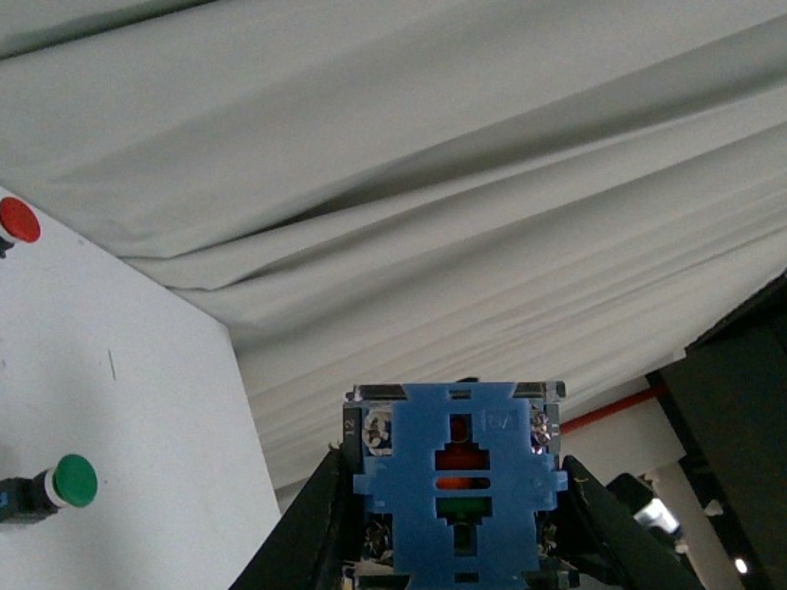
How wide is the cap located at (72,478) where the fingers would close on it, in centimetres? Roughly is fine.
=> 3 cm
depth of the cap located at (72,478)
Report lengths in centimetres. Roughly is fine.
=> 39 cm
